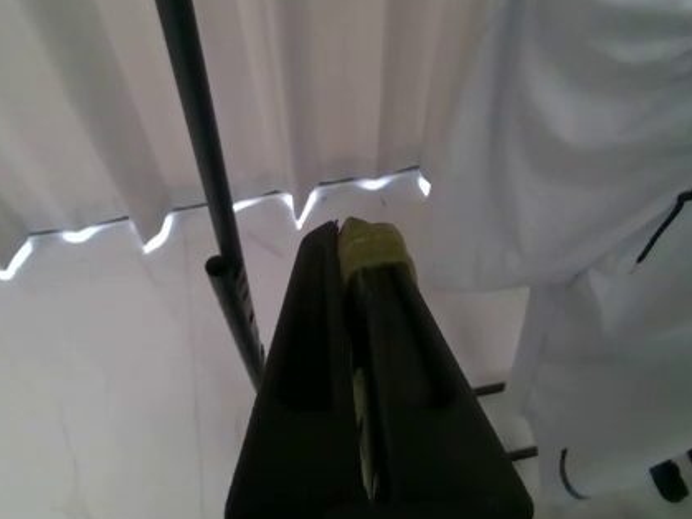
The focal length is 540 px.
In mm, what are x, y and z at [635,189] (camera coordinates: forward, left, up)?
(499, -255, 62)

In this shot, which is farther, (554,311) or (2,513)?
(2,513)

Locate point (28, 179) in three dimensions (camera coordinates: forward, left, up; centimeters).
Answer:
(124.2, 77.9, 19.6)

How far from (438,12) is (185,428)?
106.1 cm

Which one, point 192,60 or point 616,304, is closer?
point 192,60

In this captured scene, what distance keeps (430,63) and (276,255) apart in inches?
23.72

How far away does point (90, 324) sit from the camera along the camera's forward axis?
128.3cm

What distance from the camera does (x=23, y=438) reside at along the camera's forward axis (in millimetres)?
1128

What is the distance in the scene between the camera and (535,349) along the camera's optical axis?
810mm

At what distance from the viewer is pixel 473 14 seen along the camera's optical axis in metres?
1.153

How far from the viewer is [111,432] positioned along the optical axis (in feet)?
3.756

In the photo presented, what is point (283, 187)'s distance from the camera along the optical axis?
1477 millimetres

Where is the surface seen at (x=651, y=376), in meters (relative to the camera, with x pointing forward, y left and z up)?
(0.591, -0.318, -0.123)

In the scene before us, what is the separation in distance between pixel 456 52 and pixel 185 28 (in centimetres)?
110.9

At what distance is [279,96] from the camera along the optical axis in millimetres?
1195

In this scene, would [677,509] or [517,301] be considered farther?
[517,301]

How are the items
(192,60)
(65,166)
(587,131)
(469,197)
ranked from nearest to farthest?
(192,60) → (587,131) → (469,197) → (65,166)

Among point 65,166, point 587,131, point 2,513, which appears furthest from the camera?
point 65,166

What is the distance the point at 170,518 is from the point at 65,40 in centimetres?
96.4

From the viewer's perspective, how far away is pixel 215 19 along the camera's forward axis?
103.1 cm

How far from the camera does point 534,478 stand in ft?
3.701

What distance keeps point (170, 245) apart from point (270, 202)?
0.298 m

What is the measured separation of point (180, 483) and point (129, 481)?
111mm
